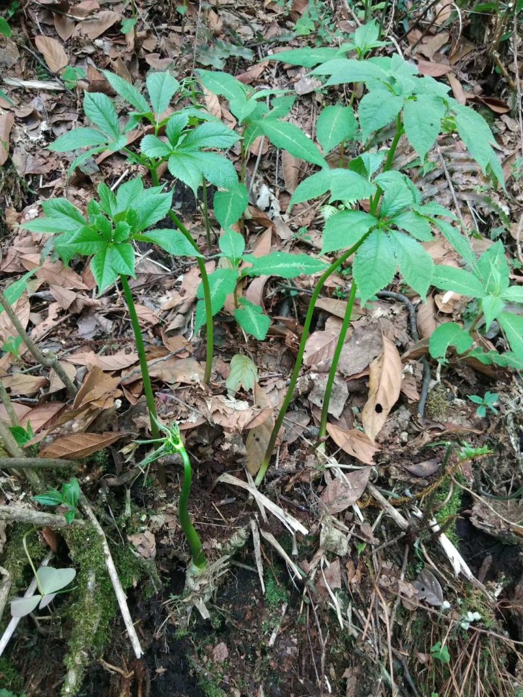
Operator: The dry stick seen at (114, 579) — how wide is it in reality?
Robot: 0.9 cm
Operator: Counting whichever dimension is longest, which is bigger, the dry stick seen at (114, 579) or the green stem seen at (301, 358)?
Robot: The green stem
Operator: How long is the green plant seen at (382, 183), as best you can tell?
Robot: 46.9 cm
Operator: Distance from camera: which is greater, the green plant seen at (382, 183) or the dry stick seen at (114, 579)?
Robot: The dry stick
